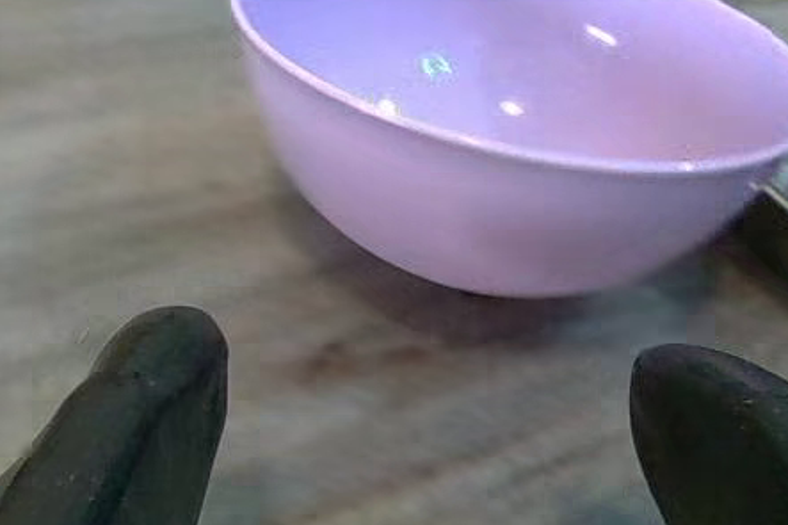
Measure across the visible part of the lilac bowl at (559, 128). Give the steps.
True size ≈ 10.6 cm
Opposite edges: (246, 55), (766, 177)
Size in pixels = √((766 − 246)² + (177 − 55)²) = 534 px
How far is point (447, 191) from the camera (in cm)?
13.5
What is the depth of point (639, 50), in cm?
21.8
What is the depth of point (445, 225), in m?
0.144
